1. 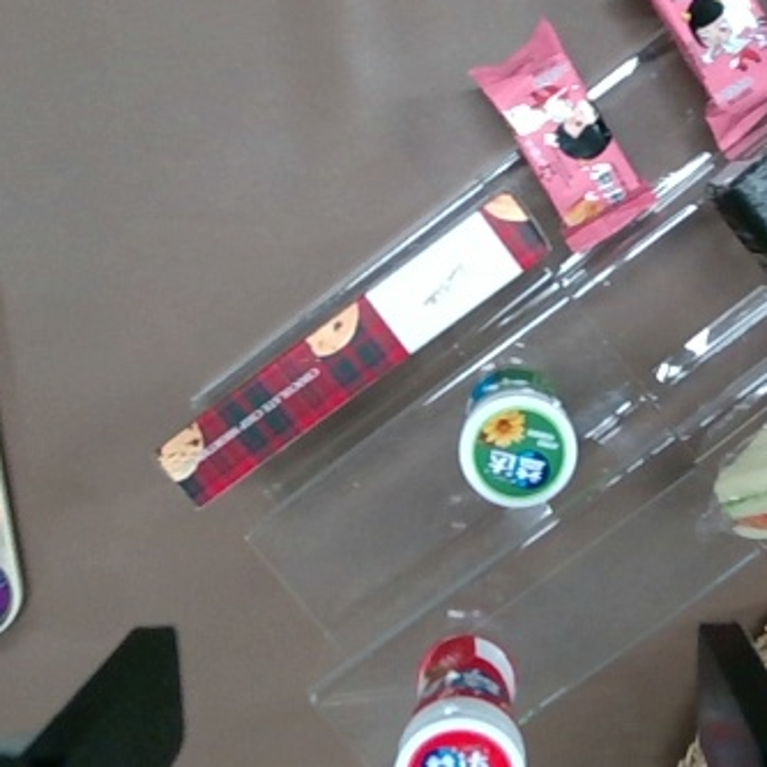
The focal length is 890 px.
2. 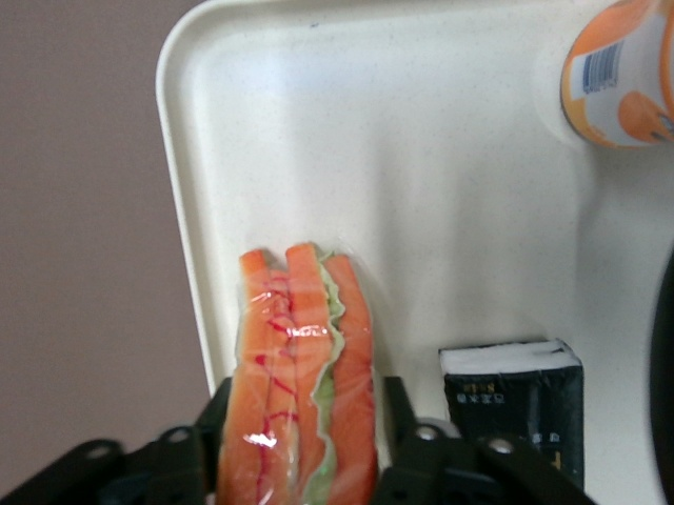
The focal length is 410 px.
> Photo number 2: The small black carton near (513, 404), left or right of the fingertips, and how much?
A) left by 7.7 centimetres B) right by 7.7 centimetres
B
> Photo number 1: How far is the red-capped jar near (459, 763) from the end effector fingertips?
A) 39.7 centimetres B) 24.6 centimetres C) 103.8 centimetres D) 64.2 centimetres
B
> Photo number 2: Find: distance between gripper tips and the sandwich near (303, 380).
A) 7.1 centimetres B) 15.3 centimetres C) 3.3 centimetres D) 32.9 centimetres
C
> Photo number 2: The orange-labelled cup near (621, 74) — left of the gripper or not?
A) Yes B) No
B
